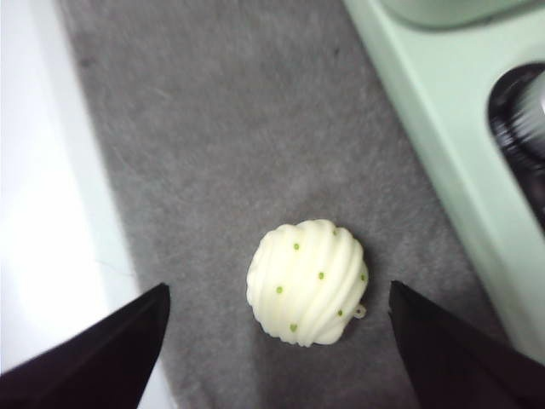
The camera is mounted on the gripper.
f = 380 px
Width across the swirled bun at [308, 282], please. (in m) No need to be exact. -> 0.05 m
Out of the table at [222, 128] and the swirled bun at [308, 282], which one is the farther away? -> The table
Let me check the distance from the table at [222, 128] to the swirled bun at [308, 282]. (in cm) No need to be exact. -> 10 cm
